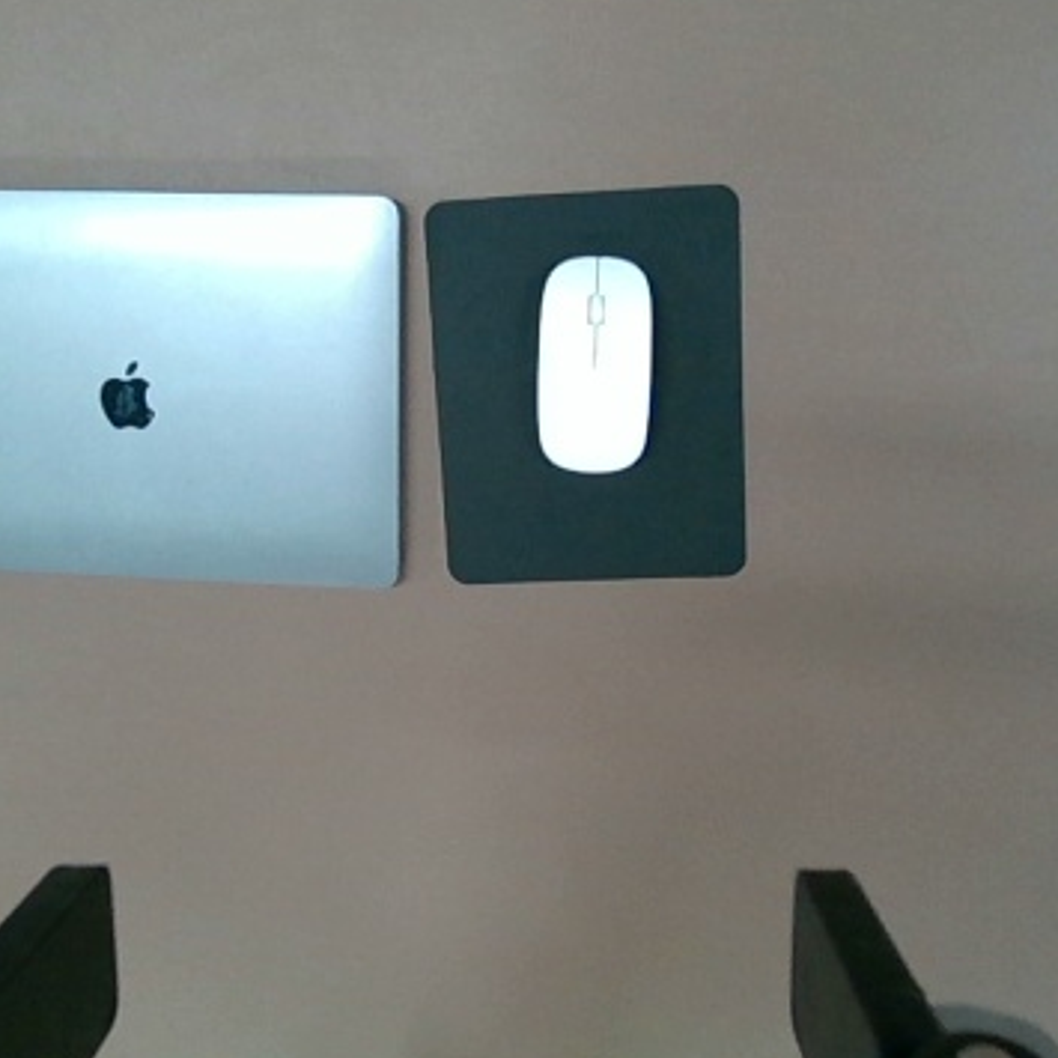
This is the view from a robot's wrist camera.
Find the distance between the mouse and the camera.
59.2 cm.
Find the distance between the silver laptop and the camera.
63.0 cm.
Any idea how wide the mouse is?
5.8 cm.
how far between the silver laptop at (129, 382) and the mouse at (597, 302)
25.9 cm.
